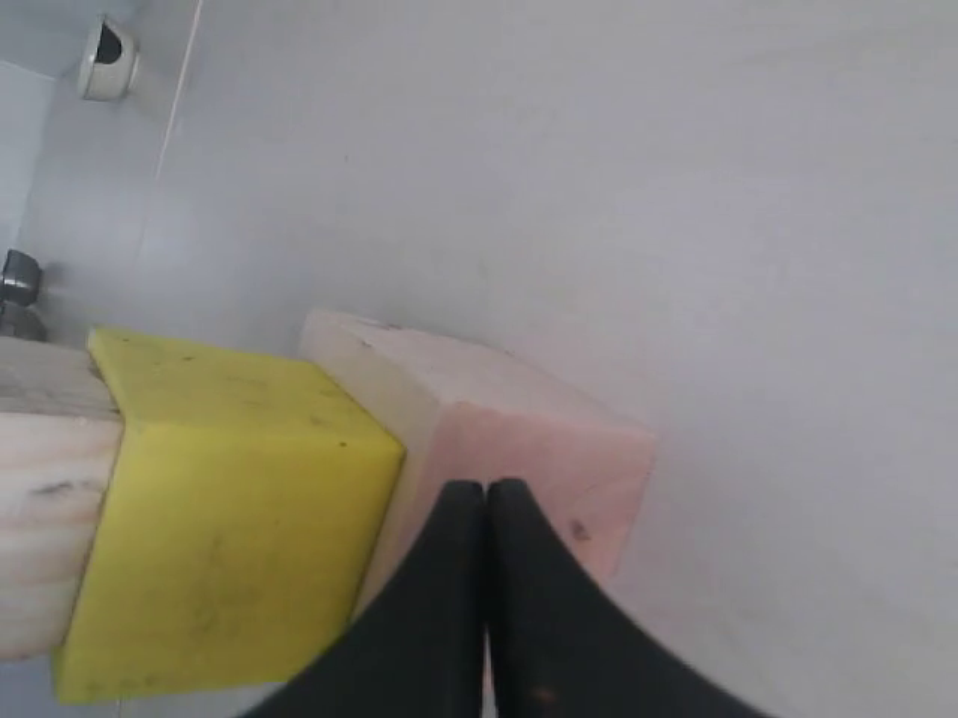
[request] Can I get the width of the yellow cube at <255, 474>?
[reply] about 5.9 centimetres
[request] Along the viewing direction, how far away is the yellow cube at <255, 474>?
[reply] about 15.5 centimetres
